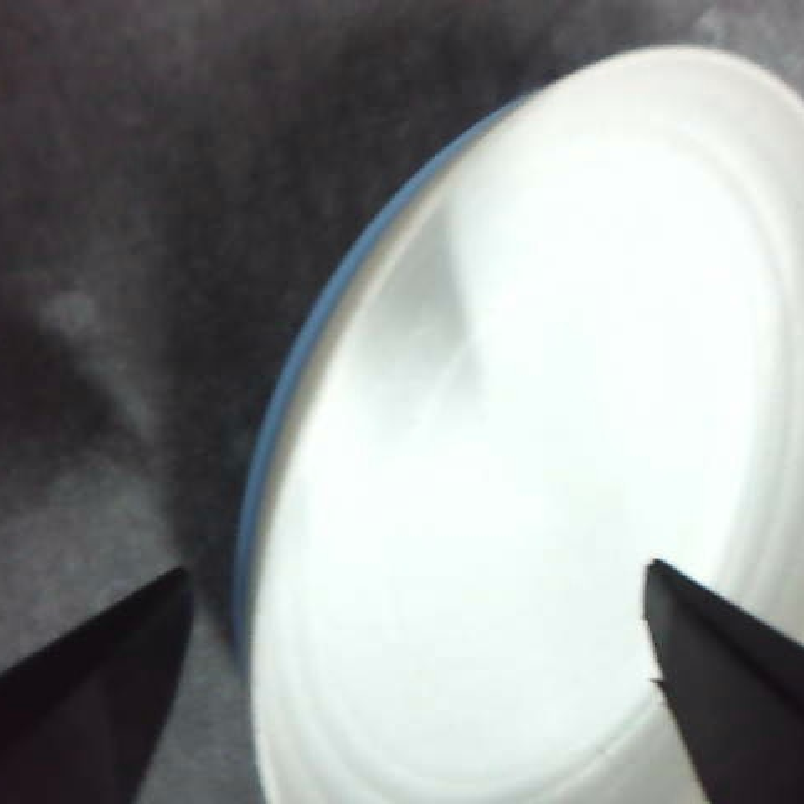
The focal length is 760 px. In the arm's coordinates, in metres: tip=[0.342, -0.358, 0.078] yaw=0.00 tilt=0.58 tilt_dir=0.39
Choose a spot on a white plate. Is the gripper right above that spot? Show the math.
White plate: at (597, 360)
Going straight down, the gripper lands at: (324, 522)
Error right in the picture ≈ 0.076 m
Error up in the picture ≈ 0.029 m
Picture right, in the arm's axes = (cos(yaw), sin(yaw)) = (cos(0.00), sin(0.00)) = (1.000, 0.000)
Picture up, in the arm's axes = (-sin(yaw), cos(yaw)) = (0.000, 1.000)
Move = error right × picture right + error up × picture up = 0.076 × (1.000, 0.000) + 0.029 × (0.000, 1.000) = (0.076, 0.029) m
Goal = tip + move = (0.342, -0.358) + (0.076, 0.029) = (0.418, -0.329) m
Distance to move = √(0.076² + 0.029²) = 0.081 m
Lined up (within 0.02 m)? 0.081 ≥ 0.02, so no
